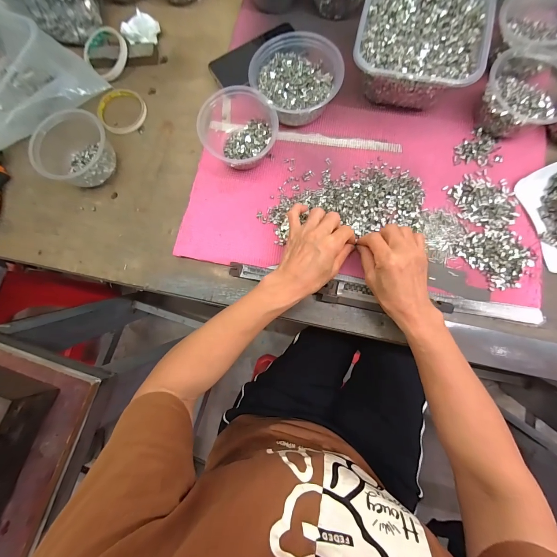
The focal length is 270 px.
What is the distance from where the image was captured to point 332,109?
436mm

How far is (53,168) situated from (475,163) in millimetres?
656

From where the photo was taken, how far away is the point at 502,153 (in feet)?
1.332

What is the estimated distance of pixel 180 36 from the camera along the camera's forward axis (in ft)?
1.649

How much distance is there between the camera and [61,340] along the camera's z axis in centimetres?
65.8

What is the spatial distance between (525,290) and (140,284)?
0.562 meters

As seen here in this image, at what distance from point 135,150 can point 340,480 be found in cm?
56.7

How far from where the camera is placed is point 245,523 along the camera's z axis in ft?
0.741

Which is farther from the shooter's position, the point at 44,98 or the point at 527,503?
the point at 44,98

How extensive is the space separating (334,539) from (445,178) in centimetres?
46.8

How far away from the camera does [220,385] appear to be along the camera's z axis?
1.047 meters

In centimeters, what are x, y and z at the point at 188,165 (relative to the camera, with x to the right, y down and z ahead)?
(-15.3, -19.1, 45.1)

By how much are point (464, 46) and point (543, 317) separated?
15.41 inches

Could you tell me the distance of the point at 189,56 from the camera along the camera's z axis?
1.608 ft

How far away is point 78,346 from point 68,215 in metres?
0.817

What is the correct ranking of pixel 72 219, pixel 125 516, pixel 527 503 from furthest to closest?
pixel 72 219 → pixel 527 503 → pixel 125 516

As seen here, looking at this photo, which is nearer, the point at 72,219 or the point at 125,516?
the point at 125,516

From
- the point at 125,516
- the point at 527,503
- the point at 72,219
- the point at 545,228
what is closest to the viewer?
the point at 125,516

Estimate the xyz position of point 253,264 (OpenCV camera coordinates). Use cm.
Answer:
(-3.8, -2.1, 40.0)

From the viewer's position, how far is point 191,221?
1.368 feet

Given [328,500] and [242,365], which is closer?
[328,500]

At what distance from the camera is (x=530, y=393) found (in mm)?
835

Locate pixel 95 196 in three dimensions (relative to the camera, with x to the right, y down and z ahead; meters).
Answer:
(-0.306, -0.137, 0.443)
